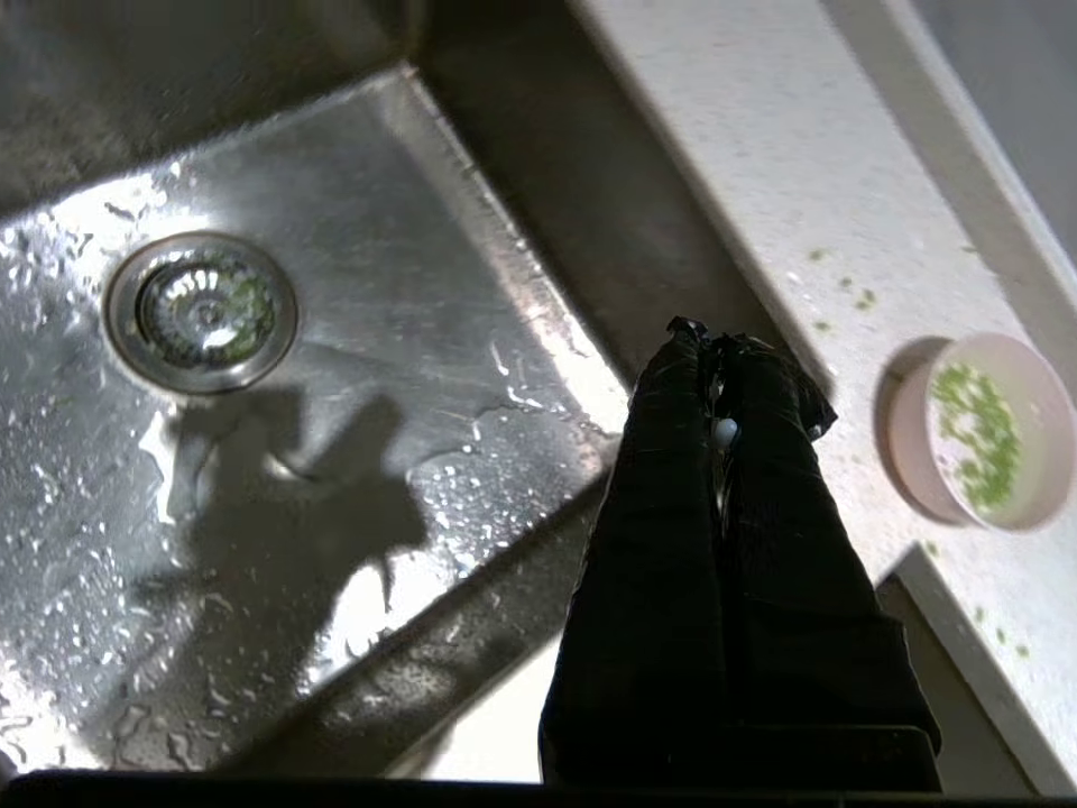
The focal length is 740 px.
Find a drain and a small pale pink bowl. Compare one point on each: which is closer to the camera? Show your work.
Drain: at (200, 295), depth: about 51.4 cm
Small pale pink bowl: at (997, 355), depth: about 45.0 cm
Depths: 45.0 < 51.4
Closer to the camera: small pale pink bowl
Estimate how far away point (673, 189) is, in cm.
44.8
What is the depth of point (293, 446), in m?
0.527
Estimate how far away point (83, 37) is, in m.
0.386
